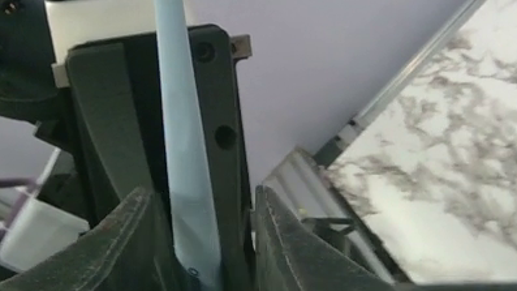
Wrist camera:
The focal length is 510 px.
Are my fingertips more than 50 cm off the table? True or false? False
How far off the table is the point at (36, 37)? 40.5 cm
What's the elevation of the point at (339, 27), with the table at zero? 8.7 cm
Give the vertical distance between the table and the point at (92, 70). 39.1 cm
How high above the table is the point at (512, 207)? 0.0 cm
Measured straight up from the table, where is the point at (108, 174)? 36.9 cm
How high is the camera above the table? 42.8 cm
